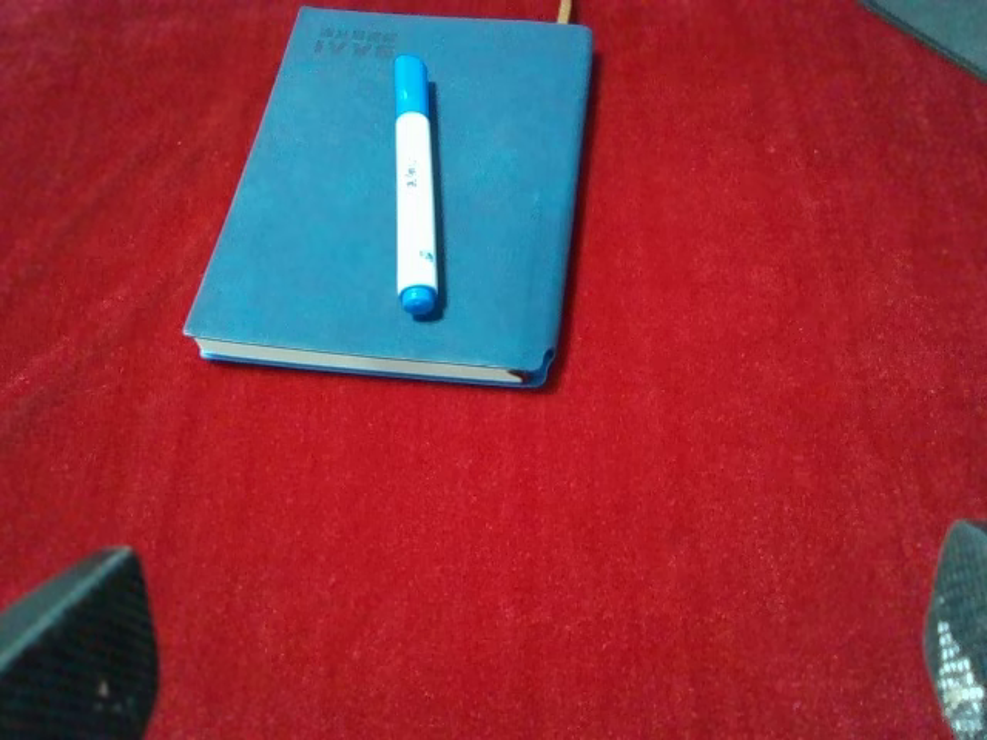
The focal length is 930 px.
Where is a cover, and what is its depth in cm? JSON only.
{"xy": [509, 201], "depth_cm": 41.6}
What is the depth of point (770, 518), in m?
0.35
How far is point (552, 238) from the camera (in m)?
0.41
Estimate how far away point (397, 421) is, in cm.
37.6
